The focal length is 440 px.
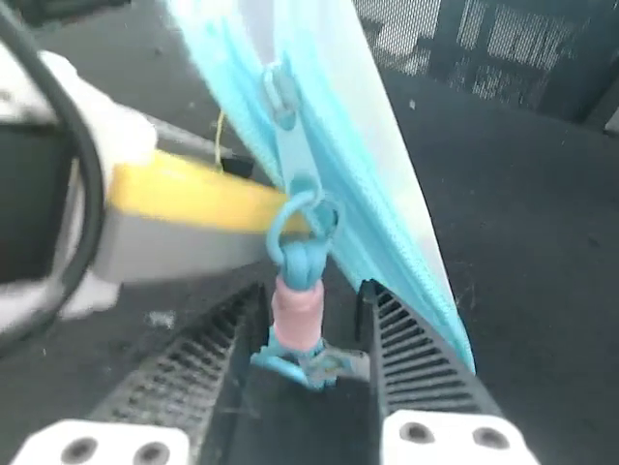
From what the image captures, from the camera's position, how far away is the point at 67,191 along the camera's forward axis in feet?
0.262

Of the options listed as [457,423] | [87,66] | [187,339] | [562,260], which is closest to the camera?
[457,423]

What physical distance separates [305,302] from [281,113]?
55mm

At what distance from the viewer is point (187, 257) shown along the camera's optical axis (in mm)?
93

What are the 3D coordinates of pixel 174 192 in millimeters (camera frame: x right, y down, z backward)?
(-25, -7, -86)

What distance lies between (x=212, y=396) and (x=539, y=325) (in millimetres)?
212

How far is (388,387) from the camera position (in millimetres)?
88

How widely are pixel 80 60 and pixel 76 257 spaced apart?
0.507 metres

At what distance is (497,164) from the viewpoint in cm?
33.1

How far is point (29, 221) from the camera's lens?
0.078 m

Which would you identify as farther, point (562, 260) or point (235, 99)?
point (562, 260)

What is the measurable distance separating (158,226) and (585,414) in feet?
0.729

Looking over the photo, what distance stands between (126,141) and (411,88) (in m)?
0.374

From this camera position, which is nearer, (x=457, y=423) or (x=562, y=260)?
(x=457, y=423)

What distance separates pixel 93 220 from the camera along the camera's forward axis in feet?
0.259

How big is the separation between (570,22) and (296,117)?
0.424 metres

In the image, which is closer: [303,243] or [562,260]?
[303,243]

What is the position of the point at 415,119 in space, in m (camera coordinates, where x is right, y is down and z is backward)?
(0.095, -0.093, -0.377)

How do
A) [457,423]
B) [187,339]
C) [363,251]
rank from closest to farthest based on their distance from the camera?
[457,423] < [187,339] < [363,251]

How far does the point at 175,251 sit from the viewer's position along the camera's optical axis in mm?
90

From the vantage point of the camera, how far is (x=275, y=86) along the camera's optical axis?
11.0 cm

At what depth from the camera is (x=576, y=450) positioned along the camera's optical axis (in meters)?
0.198

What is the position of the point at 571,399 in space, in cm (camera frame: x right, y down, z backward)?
(13.0, 8.3, -21.4)
